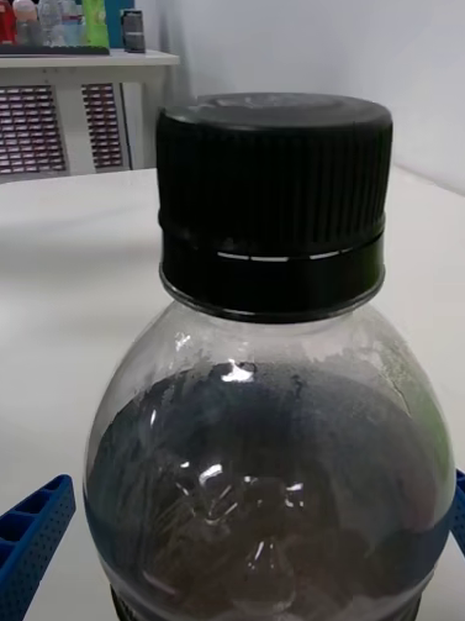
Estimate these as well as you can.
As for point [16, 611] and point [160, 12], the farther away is point [160, 12].
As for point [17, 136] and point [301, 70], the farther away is point [17, 136].
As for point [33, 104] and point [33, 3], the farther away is point [33, 104].
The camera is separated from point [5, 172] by 2.96 metres.
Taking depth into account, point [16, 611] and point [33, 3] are 1.74 metres apart.
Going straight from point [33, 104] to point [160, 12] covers 1.29 metres.
